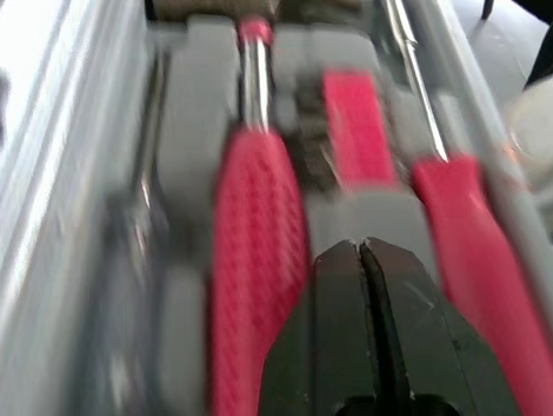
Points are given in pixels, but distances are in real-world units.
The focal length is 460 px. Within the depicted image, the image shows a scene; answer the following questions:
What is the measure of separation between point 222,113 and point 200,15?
0.047 metres

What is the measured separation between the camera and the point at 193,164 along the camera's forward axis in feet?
0.393

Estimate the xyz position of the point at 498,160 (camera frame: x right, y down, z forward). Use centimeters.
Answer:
(6.4, -1.3, 12.7)

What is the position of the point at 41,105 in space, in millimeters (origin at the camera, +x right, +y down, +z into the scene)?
(-62, -27, 129)

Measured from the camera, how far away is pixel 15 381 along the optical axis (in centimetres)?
9.3

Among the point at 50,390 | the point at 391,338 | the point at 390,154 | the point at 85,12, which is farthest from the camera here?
the point at 85,12

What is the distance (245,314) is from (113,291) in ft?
0.109

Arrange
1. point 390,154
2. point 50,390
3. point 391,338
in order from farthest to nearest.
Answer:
point 390,154 → point 50,390 → point 391,338

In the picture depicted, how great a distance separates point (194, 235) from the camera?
111 mm

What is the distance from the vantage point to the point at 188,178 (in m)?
0.118

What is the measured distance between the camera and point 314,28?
0.508 feet

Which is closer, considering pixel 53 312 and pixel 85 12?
pixel 53 312

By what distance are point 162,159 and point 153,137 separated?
13 mm

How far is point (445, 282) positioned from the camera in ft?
0.345

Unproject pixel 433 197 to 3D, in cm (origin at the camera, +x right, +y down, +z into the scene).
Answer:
(4.1, -0.3, 11.7)

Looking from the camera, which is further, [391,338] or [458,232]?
[458,232]

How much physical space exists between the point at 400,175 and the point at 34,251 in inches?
3.52

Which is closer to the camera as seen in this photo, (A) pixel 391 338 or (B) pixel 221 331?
(A) pixel 391 338

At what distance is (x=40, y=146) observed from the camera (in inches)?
4.78

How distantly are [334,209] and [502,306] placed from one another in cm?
4.4

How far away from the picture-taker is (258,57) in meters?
0.142

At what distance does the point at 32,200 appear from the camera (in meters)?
0.112

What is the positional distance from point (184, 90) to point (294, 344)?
8.9 cm
